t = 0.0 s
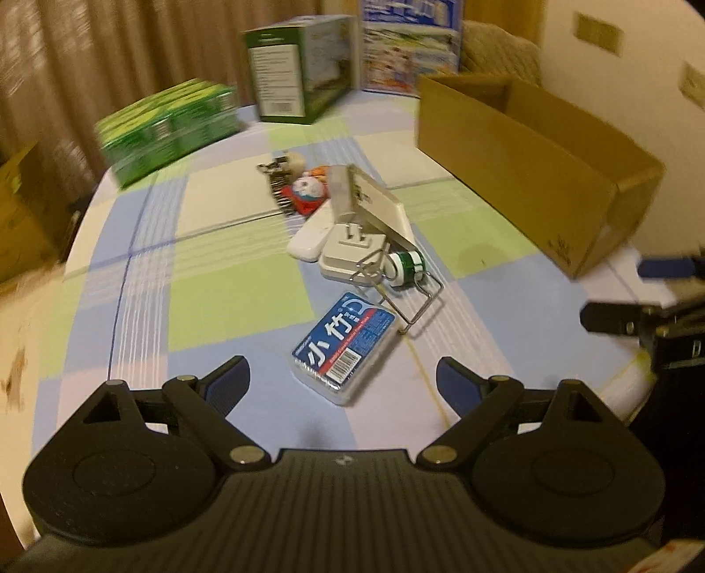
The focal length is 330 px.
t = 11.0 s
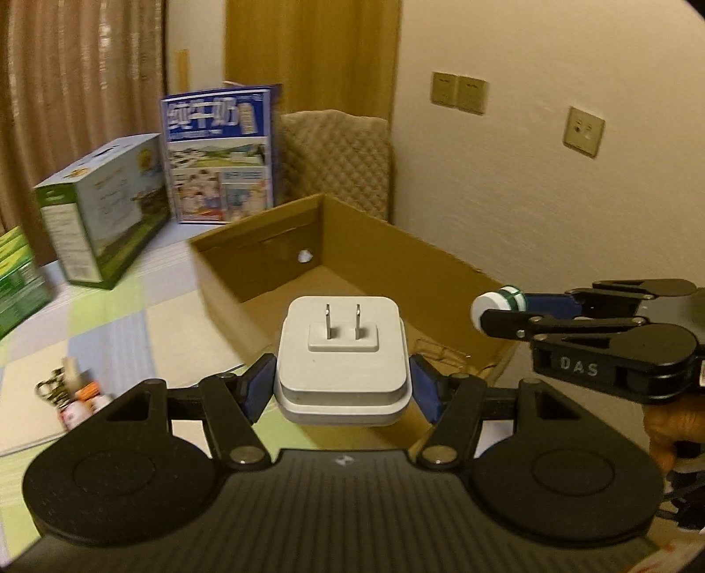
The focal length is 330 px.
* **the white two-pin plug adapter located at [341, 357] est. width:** 5.5 cm
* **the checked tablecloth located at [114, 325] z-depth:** 40.5 cm
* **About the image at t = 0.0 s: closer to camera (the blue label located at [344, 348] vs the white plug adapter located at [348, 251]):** the blue label
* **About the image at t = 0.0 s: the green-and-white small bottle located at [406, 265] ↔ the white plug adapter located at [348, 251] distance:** 5.7 cm
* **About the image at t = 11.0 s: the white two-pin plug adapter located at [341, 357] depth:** 13.3 cm
